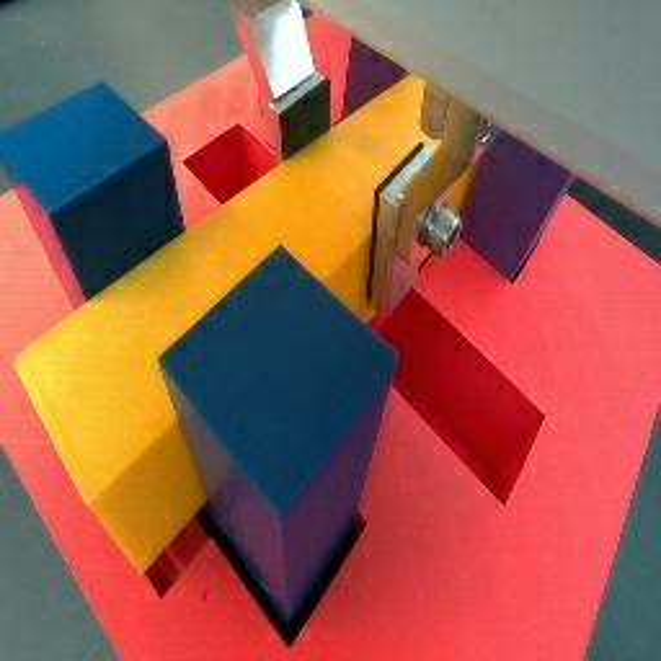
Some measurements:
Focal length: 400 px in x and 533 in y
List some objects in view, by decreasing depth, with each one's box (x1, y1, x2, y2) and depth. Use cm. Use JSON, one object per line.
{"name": "purple block", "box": [343, 39, 405, 116], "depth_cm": 17.6}
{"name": "purple block", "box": [462, 134, 573, 281], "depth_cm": 15.9}
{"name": "red board with slots", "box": [0, 62, 661, 661], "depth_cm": 11.8}
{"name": "blue rectangular block", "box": [0, 83, 183, 297], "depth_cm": 9.0}
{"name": "blue rectangular block", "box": [160, 248, 398, 622], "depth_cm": 6.5}

